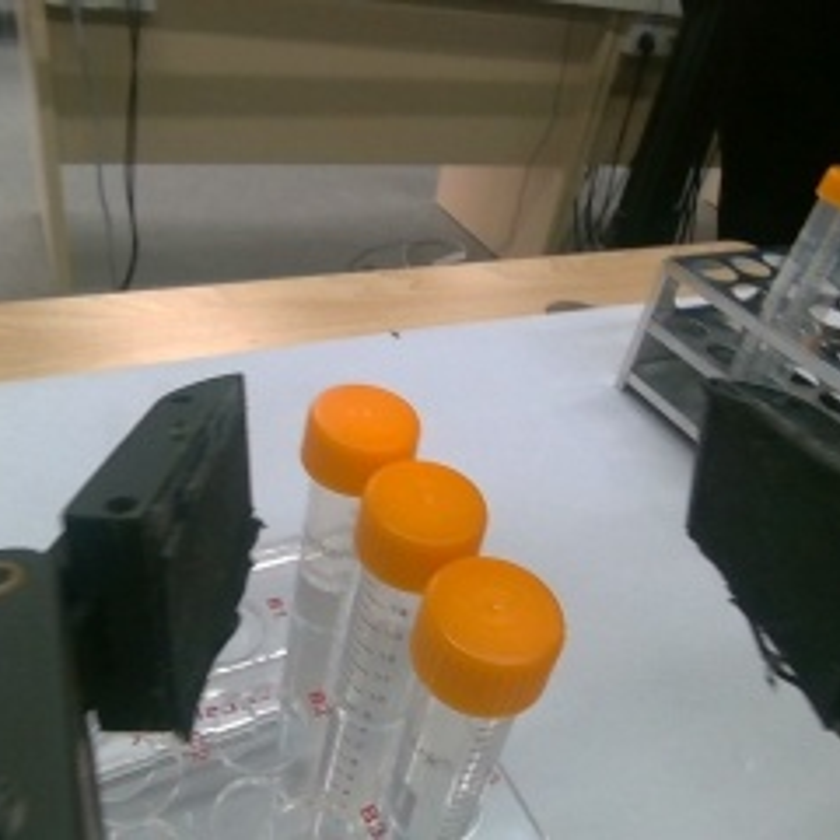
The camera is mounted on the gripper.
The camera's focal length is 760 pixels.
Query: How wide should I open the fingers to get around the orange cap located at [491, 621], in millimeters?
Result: approx. 20 millimeters
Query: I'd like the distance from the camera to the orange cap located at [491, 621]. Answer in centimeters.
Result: approx. 10.5 centimeters
